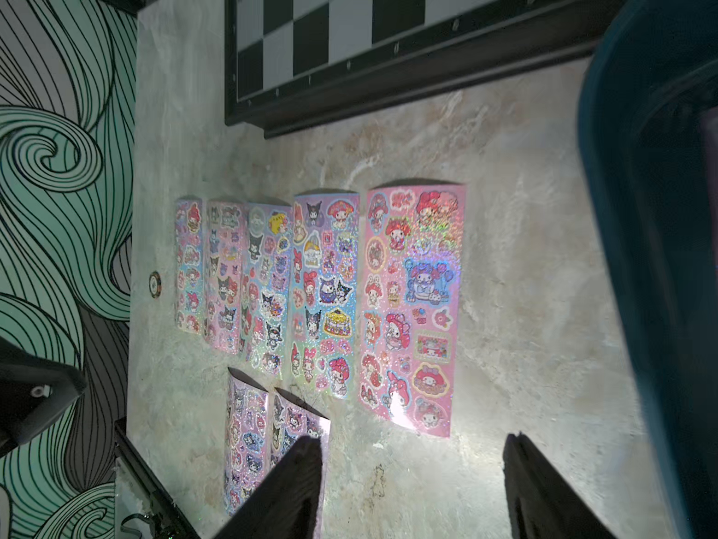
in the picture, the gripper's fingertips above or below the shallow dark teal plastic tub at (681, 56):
Below.
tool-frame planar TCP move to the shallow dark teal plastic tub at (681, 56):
Right 11.9 cm, up 10.7 cm.
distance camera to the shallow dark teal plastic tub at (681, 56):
13.5 cm.
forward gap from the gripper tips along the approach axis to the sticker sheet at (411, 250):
15.5 cm.
